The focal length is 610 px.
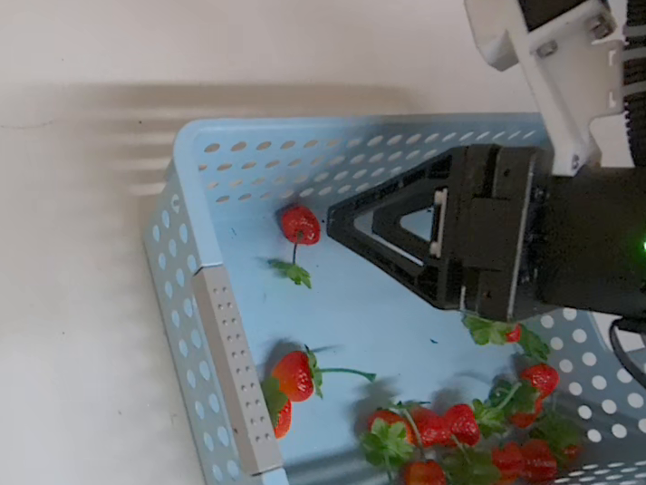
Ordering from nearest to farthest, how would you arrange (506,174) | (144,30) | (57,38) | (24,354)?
(24,354)
(506,174)
(57,38)
(144,30)

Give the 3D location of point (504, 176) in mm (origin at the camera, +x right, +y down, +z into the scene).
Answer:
(75, -26, 302)

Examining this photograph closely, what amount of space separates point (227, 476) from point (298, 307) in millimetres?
121

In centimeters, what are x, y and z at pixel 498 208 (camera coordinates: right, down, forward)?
(7.3, -1.3, 30.0)

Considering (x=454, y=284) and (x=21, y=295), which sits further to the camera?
(x=454, y=284)

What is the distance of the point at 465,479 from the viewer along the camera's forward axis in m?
0.371

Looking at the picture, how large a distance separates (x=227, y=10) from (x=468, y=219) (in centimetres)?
23.8

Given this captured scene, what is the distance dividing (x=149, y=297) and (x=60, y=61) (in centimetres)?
14.6

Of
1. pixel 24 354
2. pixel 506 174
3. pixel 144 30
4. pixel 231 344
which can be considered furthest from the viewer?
pixel 144 30

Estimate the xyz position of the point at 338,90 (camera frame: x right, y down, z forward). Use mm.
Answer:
(6, -102, 472)

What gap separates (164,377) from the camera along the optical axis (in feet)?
0.997

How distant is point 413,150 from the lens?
0.402 m

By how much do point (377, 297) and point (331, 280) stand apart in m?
0.035

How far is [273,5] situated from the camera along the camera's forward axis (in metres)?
0.471

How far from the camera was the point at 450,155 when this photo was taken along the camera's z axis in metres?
0.326

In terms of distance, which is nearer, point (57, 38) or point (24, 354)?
point (24, 354)

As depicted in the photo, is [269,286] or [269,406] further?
[269,286]

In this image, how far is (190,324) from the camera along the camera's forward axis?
0.285 m

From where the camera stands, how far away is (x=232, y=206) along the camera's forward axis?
35.3cm

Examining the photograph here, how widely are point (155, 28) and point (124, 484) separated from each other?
0.271m

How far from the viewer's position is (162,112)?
0.372m

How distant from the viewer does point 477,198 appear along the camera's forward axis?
1.007 ft

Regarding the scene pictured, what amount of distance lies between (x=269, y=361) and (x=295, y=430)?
0.125 feet
